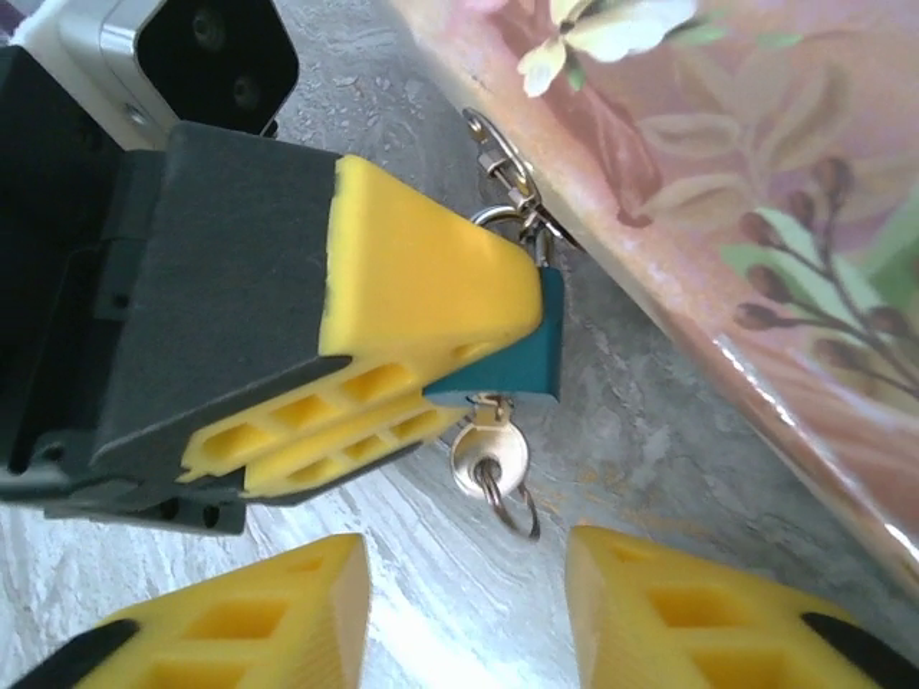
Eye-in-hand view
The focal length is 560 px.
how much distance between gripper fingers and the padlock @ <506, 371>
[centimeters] 3 centimetres
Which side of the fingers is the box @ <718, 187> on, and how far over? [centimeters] right by 4 centimetres
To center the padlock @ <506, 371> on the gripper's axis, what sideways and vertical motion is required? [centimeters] right by 1 centimetre; up by 3 centimetres
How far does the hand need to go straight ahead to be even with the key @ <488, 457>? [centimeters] 1 centimetre
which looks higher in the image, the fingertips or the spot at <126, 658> the fingertips
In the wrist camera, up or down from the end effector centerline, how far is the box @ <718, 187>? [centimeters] up by 6 centimetres
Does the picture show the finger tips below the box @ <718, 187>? yes
